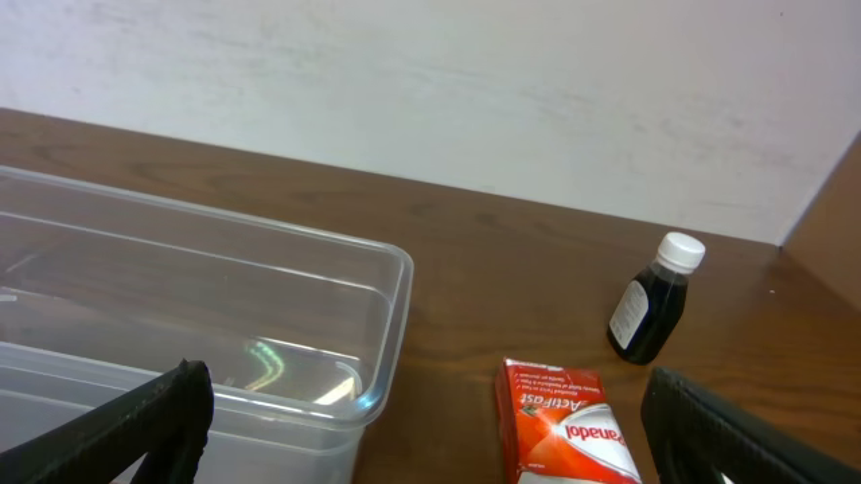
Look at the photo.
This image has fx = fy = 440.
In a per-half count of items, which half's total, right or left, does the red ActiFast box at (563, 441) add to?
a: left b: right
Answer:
b
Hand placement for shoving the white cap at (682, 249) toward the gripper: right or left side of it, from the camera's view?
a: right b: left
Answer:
a
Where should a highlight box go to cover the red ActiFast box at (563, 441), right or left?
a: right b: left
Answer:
a
